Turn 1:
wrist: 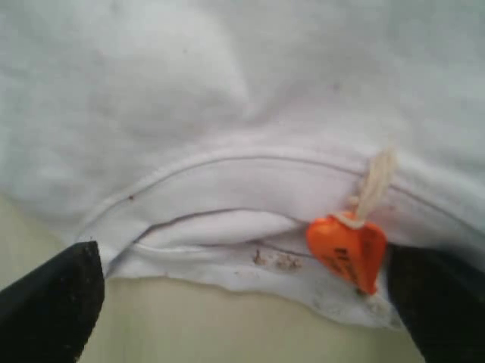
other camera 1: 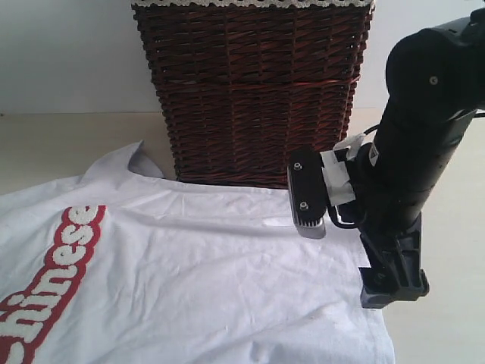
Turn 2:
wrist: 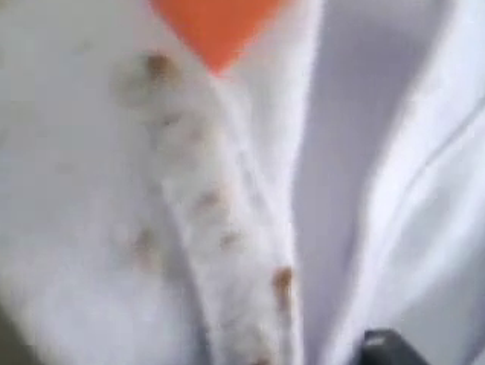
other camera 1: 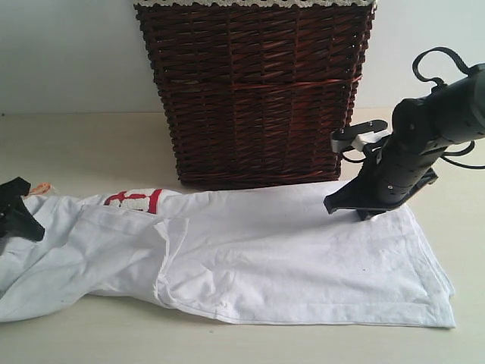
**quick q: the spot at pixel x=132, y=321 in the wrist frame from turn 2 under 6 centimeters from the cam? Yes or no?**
No

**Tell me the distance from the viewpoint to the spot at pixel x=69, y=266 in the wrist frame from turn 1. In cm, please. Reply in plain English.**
It's roughly 9.9 centimeters from the lens.

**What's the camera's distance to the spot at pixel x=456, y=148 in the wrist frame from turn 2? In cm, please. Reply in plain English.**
I'd say 14.2 centimeters.

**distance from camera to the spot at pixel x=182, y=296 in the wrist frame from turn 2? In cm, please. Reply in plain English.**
The depth is 8.8 centimeters.

